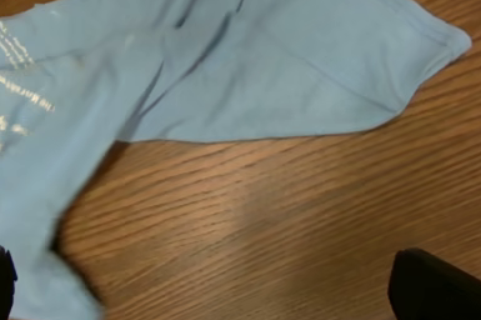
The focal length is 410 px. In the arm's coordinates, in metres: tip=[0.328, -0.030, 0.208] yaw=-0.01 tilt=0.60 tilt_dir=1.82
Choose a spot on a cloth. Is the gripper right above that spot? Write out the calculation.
Cloth: at (252, 41)
Spot straight below the gripper: (252, 209)
Error right in the picture ≈ 0.001 m
Error up in the picture ≈ 0.132 m
Picture right, in the arm's axes = (cos(yaw), sin(yaw)) = (cos(-0.01), sin(-0.01)) = (1.000, -0.010)
Picture up, in the arm's axes = (-sin(yaw), cos(yaw)) = (0.010, 1.000)
Move = error right · picture right + error up · picture up = 0.001 · (1.000, -0.010) + 0.132 · (0.010, 1.000) = (0.002, 0.132) m
New position = tip + move = (0.328, -0.030) + (0.002, 0.132) = (0.330, 0.102) m
Distance to move = √(0.002² + 0.132²) = 0.132 m
Lined up (within 0.02 m)? 0.132 ≥ 0.02, so no
